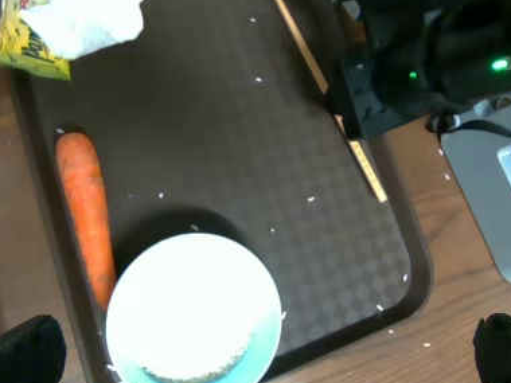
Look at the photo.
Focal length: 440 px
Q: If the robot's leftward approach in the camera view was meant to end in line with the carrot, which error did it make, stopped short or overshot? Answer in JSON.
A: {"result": "stopped short"}
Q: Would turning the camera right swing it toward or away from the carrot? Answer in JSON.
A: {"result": "away from"}
